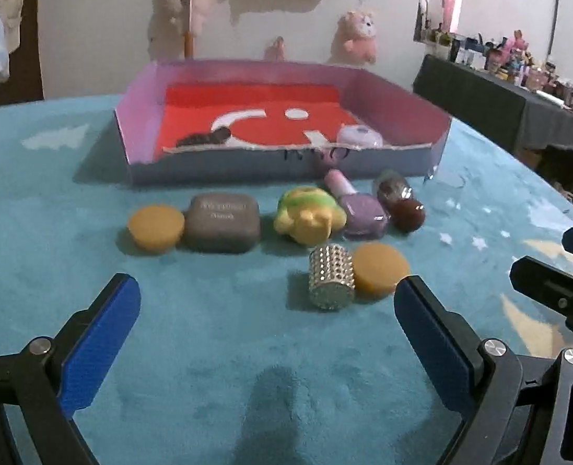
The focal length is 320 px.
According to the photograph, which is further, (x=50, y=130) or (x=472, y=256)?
(x=50, y=130)

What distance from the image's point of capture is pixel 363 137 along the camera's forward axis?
12.49 inches

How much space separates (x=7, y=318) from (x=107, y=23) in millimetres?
1314

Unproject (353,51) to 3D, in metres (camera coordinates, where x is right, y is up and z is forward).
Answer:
(0.296, 0.752, 1.186)

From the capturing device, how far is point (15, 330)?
0.125 meters

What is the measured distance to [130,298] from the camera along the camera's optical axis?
10.1 cm

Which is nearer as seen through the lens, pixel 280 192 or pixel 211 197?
pixel 211 197

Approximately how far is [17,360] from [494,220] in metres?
0.346

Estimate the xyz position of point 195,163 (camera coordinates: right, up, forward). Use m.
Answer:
(-0.070, 0.052, 0.237)

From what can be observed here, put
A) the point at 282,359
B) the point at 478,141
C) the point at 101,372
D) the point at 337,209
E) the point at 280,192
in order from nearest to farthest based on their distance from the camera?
the point at 101,372
the point at 282,359
the point at 337,209
the point at 280,192
the point at 478,141

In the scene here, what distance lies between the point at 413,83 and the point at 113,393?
1740 mm

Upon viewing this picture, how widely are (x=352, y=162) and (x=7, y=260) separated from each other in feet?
0.943

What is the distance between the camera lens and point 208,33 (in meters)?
1.084

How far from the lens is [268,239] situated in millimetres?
218

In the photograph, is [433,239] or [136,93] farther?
[136,93]

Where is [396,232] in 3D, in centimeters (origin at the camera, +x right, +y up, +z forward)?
(8.5, -0.2, 24.0)

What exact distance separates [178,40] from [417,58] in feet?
3.794

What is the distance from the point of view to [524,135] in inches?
37.37

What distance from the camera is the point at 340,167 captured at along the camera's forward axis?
279 mm

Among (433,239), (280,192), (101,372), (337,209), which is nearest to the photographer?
(101,372)

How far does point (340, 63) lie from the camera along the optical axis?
130.2 centimetres

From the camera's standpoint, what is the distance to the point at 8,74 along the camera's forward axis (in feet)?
1.972
